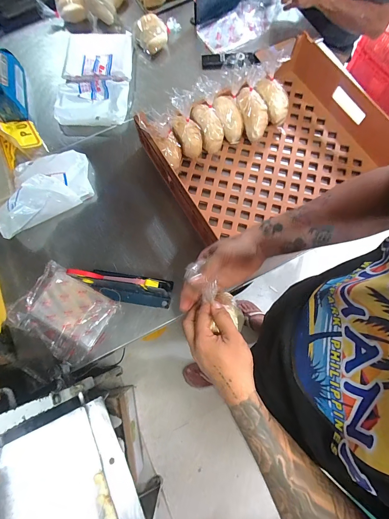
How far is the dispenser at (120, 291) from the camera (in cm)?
62.0
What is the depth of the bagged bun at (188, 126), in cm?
69.2
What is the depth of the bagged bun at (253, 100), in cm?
71.2
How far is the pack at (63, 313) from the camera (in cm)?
64.8
